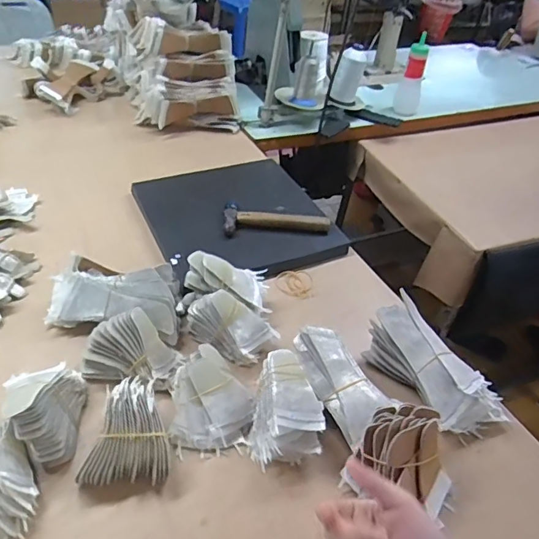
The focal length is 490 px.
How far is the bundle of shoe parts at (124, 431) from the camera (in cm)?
54.8
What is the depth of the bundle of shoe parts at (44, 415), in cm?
55.2
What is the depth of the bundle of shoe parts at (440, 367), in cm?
66.0
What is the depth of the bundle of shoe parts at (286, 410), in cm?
58.5
